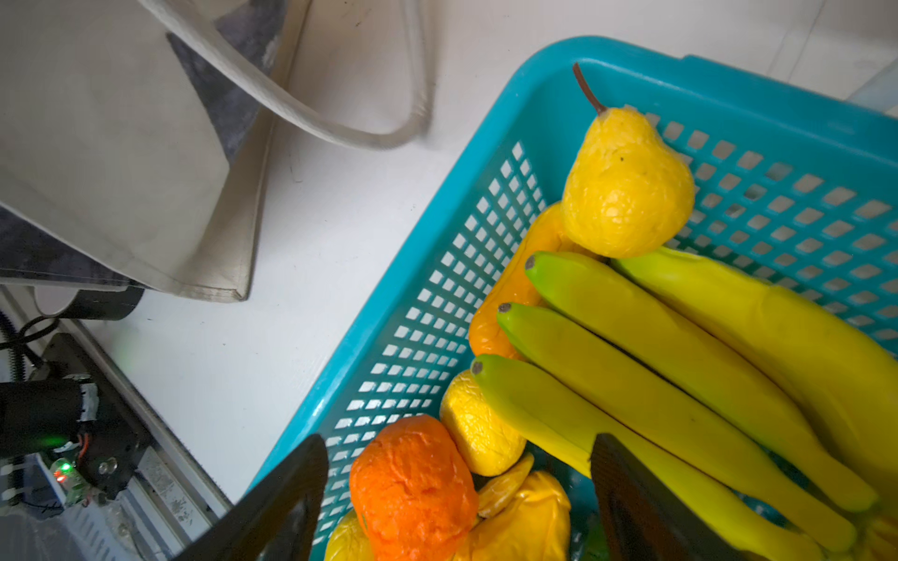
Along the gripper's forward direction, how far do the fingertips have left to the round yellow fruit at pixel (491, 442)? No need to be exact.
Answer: 0.05 metres
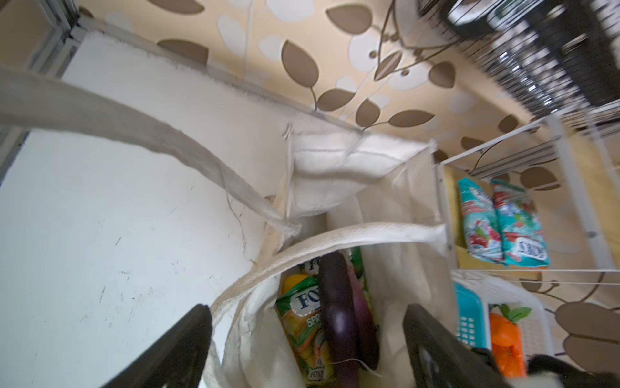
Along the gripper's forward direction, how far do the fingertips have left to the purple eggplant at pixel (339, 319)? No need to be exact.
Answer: 0.13 metres
